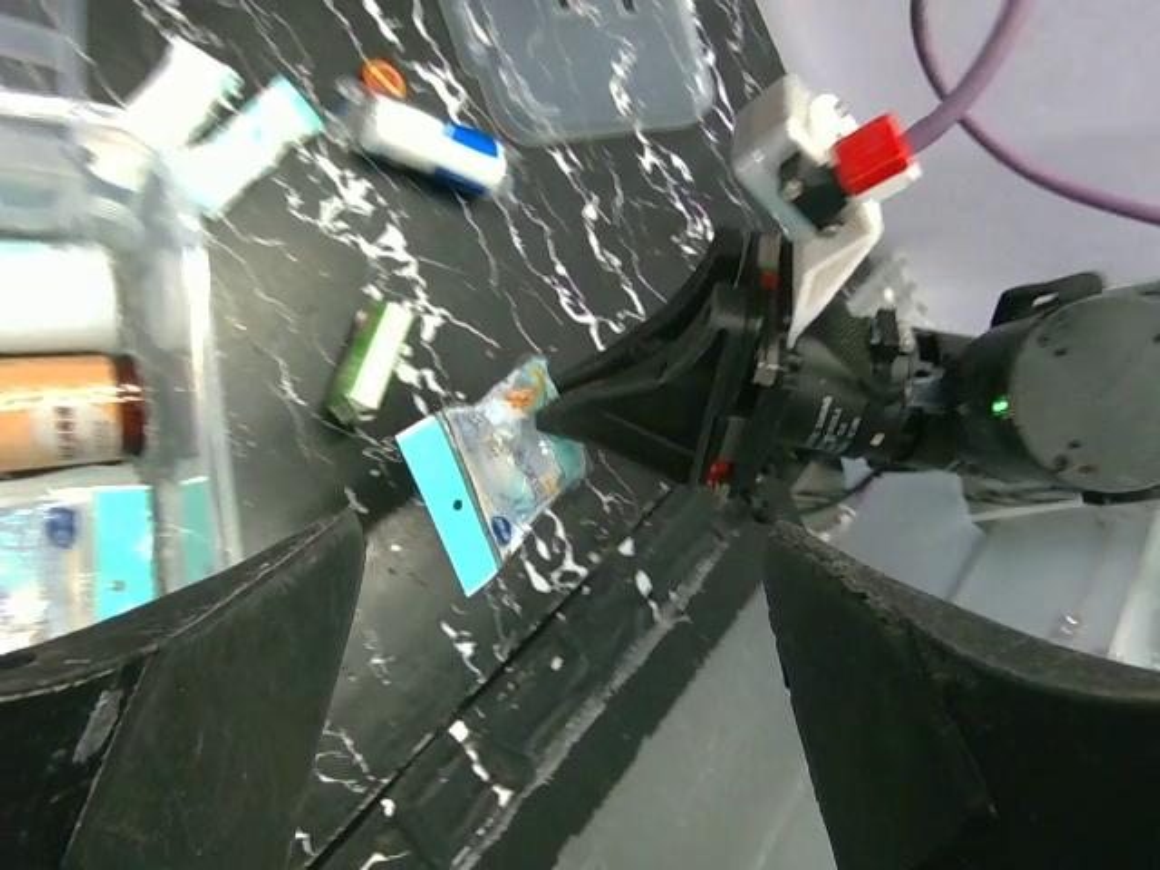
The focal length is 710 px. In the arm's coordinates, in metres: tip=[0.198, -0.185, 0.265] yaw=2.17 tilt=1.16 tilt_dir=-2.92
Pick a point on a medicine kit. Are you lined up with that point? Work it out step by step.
Medicine kit: at (118, 512)
Spot straight below the gripper: (229, 539)
Gap right in the image ≈ -0.052 m
Gap up in the image ≈ 0.010 m
Image right, in the arm's axes = (cos(yaw), sin(yaw)) = (cos(2.17), sin(2.17)) = (-0.564, 0.826)
Image up, in the arm's axes = (-sin(yaw), cos(yaw)) = (-0.826, -0.564)
Move = gap right × image right + gap up × image up = -0.052 × (-0.564, 0.826) + 0.010 × (-0.826, -0.564) = (0.021, -0.049) m
Goal = tip + move = (0.198, -0.185) + (0.021, -0.049) = (0.219, -0.234) m
Distance to move = √(0.021² + (-0.049)²) = 0.053 m
Lined up (within 0.02 m)? 0.053 ≥ 0.02, so no
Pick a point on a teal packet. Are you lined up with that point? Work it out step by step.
Teal packet: at (490, 472)
Spot straight below the gripper: (229, 539)
Gap right in the image ≈ 0.077 m
Gap up in the image ≈ 0.030 m
Image right, in the arm's axes = (cos(yaw), sin(yaw)) = (cos(2.17), sin(2.17)) = (-0.564, 0.826)
Image up, in the arm's axes = (-sin(yaw), cos(yaw)) = (-0.826, -0.564)
Move = gap right × image right + gap up × image up = 0.077 × (-0.564, 0.826) + 0.030 × (-0.826, -0.564) = (-0.068, 0.047) m
Goal = tip + move = (0.198, -0.185) + (-0.068, 0.047) = (0.130, -0.138) m
Distance to move = √((-0.068)² + 0.047²) = 0.083 m
Lined up (within 0.02 m)? 0.083 ≥ 0.02, so no
